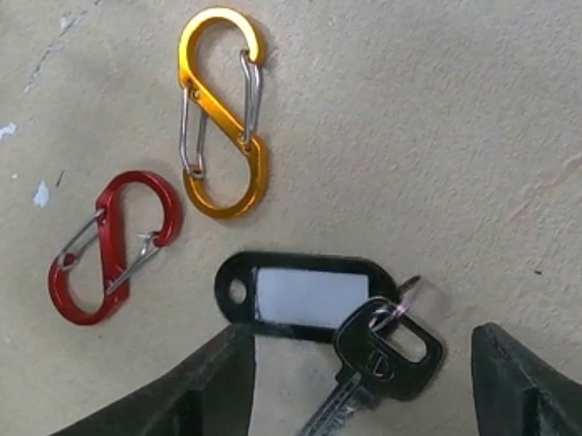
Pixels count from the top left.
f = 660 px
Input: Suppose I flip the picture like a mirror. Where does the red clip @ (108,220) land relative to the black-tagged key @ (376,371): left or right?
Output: right
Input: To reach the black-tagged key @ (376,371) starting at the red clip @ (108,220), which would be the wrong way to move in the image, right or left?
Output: left
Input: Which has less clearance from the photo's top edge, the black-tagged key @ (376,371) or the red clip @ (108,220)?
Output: the red clip
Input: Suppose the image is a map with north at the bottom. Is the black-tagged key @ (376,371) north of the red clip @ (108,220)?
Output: yes
